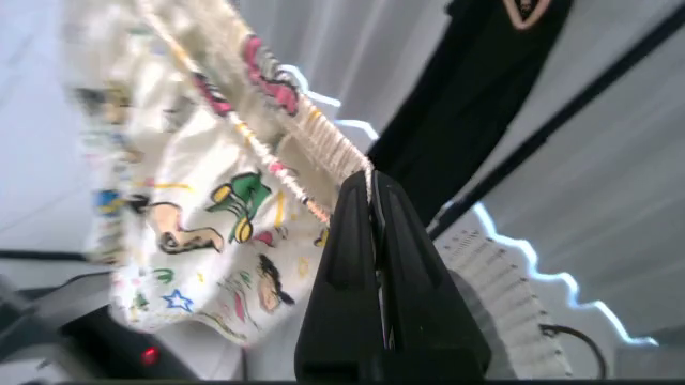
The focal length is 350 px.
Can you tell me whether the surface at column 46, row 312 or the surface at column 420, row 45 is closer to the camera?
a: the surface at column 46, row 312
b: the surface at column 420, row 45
a
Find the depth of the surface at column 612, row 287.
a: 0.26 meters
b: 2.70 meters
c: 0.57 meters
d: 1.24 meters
d
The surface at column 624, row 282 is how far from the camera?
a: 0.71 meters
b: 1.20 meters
b
